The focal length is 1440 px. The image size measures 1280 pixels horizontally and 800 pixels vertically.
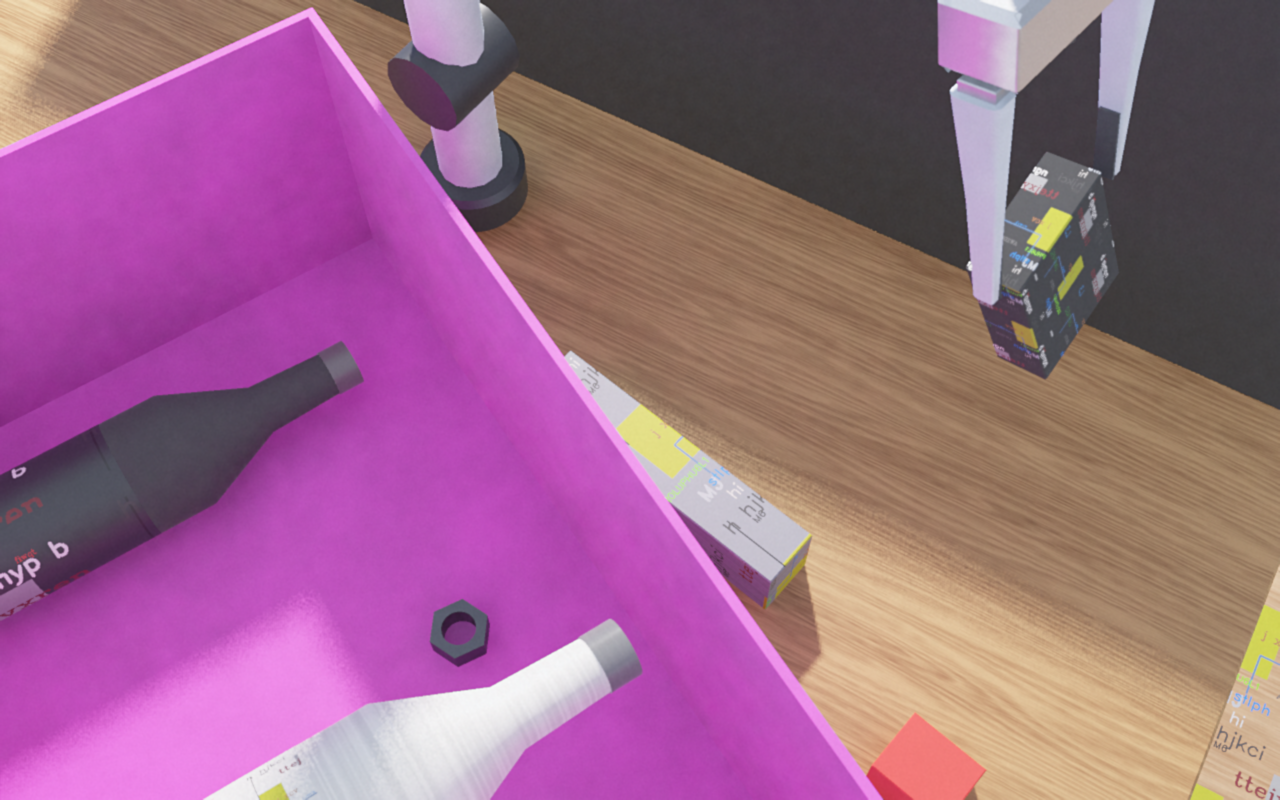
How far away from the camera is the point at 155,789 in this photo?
820 millimetres

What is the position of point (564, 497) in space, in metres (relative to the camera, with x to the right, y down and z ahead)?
(-0.045, 0.058, 0.859)

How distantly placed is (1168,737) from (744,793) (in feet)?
0.819

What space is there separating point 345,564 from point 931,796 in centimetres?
37.4

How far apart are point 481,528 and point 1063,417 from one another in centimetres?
38.3

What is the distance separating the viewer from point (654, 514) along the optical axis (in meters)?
0.681

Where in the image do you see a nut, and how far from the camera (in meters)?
[455,616], 0.858 meters

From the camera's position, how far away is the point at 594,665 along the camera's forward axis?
0.656 meters

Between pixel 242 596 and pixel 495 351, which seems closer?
pixel 495 351

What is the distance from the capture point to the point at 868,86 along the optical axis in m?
1.090

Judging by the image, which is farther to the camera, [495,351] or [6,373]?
[6,373]

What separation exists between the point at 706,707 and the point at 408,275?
35.1cm

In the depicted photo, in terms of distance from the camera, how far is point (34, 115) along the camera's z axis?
106.0cm

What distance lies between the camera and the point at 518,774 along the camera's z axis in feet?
2.699

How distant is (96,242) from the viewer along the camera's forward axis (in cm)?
85.4

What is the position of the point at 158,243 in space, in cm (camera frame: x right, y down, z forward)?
(-29.7, -9.6, 88.4)

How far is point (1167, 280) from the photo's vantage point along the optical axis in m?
1.091

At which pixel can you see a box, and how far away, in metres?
(1051, 264), 0.649 metres
